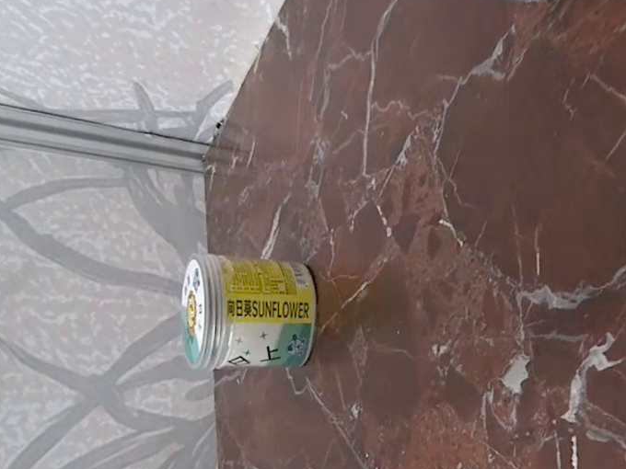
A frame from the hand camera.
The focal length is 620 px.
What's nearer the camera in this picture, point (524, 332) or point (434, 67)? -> point (524, 332)
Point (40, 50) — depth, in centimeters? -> 75.9
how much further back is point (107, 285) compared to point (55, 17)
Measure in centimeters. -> 11.8
